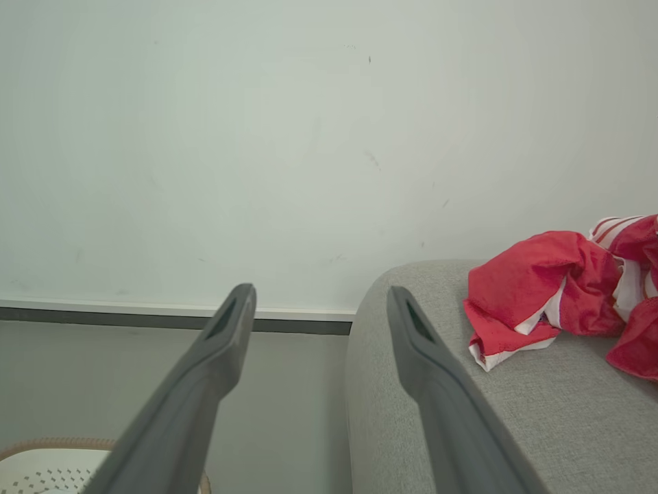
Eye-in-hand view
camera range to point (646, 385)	0.249 metres
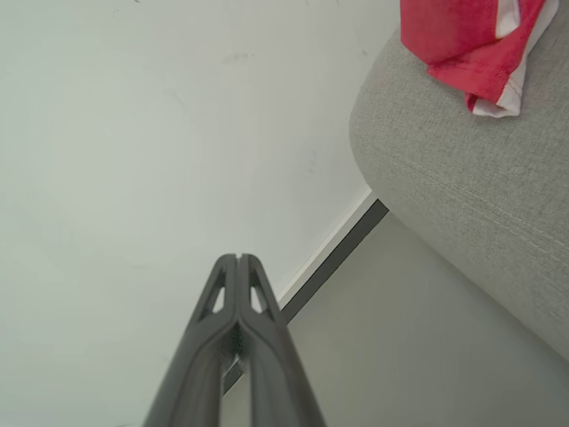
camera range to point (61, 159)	0.582 metres
